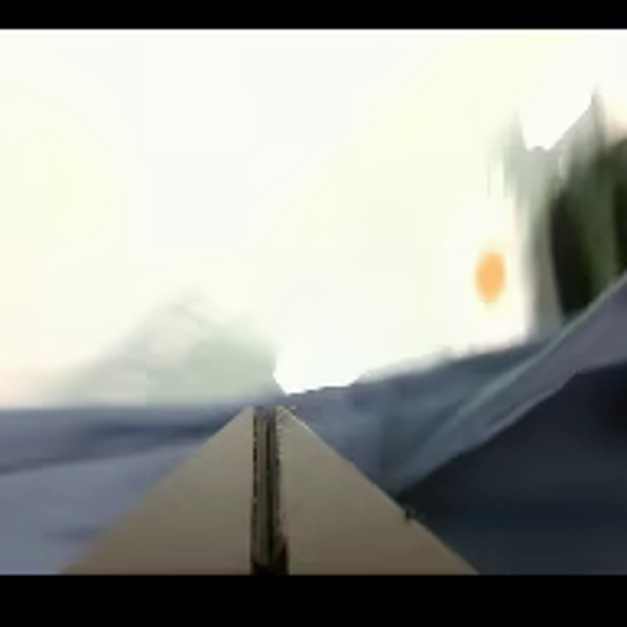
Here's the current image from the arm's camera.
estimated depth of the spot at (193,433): 36.1cm
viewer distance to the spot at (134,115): 32.2cm
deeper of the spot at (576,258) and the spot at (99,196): the spot at (576,258)
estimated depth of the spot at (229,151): 36.1cm
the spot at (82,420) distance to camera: 32.1cm
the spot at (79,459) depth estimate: 32.1cm
